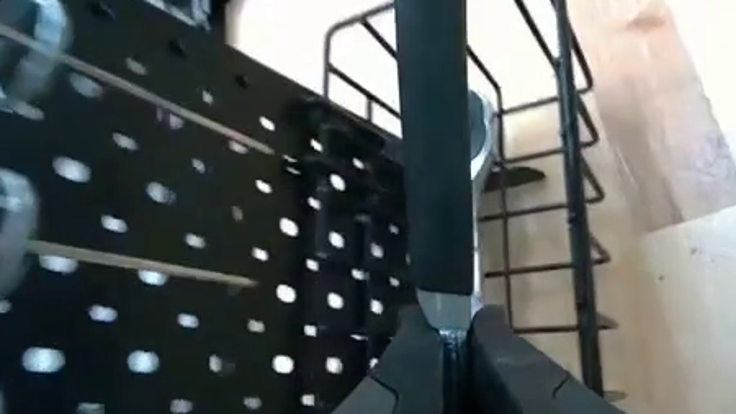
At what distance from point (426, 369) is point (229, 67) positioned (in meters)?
0.161

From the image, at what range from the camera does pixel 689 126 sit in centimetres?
22.0

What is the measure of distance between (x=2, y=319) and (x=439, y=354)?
0.110 metres

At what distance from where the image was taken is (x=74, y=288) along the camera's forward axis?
14.4 cm

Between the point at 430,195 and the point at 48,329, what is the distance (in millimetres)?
109

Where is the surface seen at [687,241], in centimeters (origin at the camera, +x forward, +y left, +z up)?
(20.9, -13.3, -1.4)

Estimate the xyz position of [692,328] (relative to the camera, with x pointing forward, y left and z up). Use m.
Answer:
(0.200, -0.130, -0.048)

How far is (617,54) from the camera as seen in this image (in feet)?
0.821

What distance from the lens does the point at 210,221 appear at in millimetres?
182

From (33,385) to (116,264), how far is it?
0.121ft

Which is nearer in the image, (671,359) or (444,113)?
(444,113)

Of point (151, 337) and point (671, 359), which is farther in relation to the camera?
point (671, 359)

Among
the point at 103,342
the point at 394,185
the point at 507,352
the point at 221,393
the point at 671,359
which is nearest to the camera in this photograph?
the point at 507,352

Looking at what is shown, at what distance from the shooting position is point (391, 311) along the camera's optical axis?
24.2 cm

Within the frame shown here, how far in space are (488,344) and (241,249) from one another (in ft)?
0.403

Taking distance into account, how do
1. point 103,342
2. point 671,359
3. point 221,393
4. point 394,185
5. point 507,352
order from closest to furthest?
point 507,352 < point 103,342 < point 221,393 < point 671,359 < point 394,185

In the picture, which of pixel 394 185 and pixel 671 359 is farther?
pixel 394 185

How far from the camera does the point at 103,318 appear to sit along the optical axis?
14.8 cm

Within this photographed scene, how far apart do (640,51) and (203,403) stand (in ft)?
0.776

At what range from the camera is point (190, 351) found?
0.540 feet

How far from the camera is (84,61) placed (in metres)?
0.164

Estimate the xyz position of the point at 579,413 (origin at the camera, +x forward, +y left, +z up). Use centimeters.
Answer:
(6.1, -2.6, -2.5)

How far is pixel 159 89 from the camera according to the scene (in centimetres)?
18.1
